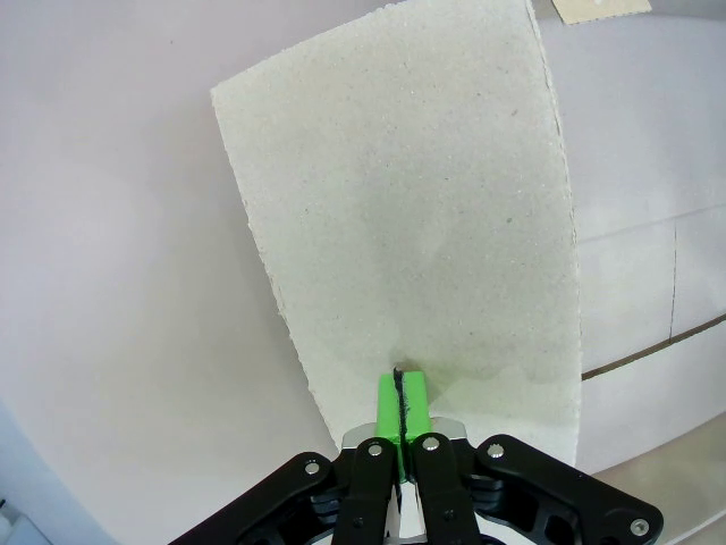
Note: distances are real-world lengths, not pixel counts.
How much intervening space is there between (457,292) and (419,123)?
0.055 metres

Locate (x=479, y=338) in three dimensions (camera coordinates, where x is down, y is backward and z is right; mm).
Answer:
(21, -136, 41)

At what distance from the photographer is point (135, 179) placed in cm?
21.3

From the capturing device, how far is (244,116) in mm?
136

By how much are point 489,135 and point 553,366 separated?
8.0 centimetres

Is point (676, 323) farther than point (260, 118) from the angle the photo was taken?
Yes

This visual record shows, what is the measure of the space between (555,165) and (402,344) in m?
0.081

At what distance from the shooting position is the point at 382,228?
13.3cm

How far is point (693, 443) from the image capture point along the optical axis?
26.5 centimetres

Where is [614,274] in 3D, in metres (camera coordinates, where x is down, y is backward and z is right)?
(-0.002, -0.220, 0.156)

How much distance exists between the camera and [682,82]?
0.567ft

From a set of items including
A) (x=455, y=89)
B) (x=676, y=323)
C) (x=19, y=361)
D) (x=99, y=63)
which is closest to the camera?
(x=455, y=89)

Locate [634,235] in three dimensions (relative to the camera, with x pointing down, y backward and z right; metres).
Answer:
(-0.026, -0.210, 0.166)

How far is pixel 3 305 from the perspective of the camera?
0.832ft

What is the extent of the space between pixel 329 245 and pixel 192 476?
27.4 cm

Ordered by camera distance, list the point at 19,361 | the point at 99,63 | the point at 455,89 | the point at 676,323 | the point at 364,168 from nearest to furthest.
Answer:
the point at 455,89 → the point at 364,168 → the point at 99,63 → the point at 676,323 → the point at 19,361

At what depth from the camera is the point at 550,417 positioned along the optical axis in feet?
0.449

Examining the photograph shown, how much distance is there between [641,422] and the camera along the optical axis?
0.263 metres

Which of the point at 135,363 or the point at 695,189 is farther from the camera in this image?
the point at 135,363

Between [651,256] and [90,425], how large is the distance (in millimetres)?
452

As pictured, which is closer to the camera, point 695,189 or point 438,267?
point 438,267

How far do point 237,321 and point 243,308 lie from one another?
1.1 cm

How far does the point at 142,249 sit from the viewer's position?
22.9 centimetres
